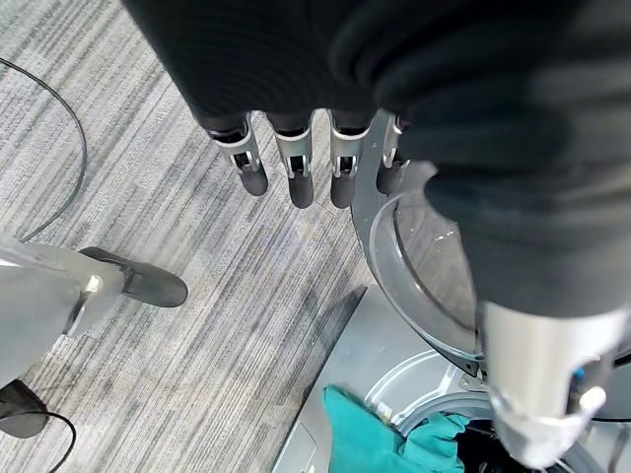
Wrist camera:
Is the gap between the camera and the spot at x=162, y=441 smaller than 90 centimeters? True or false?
True.

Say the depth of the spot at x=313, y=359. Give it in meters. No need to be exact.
Roughly 0.74 meters from the viewpoint.

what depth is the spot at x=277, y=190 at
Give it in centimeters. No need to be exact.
Around 63 centimeters.

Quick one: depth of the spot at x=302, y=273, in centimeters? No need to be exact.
The depth is 69 centimeters.

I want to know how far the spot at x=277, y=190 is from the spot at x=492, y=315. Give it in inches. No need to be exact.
About 23 inches.

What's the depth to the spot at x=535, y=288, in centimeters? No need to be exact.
About 6 centimeters.

